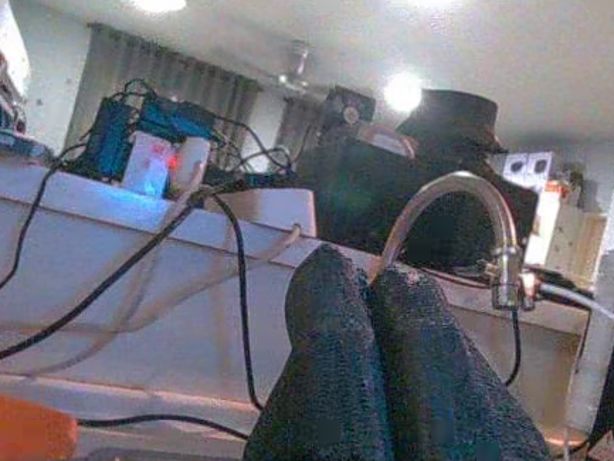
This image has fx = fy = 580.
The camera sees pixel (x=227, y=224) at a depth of 24 inches.
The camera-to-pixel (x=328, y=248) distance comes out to 4 inches.
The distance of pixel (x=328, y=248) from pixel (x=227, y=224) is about 20 inches.
